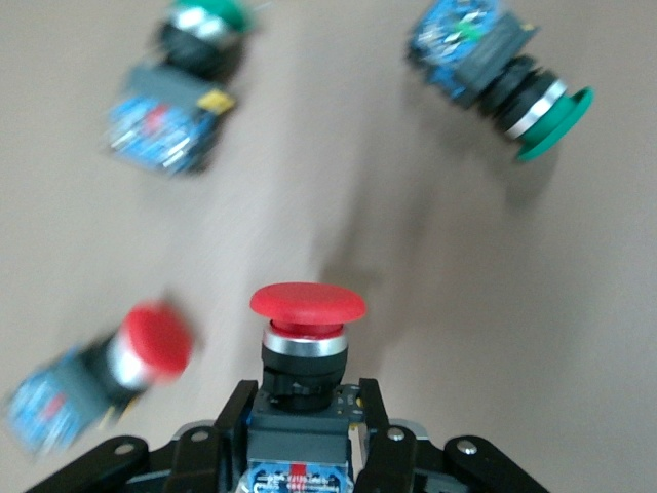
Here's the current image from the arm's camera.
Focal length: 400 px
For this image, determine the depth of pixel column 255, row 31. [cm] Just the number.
19.2
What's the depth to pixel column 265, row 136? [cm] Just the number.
19.7
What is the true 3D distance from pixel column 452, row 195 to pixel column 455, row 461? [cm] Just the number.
12.9
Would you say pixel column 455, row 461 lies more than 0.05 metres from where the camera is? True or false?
True
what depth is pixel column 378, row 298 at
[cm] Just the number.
20.3
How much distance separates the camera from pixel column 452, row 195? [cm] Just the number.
19.9
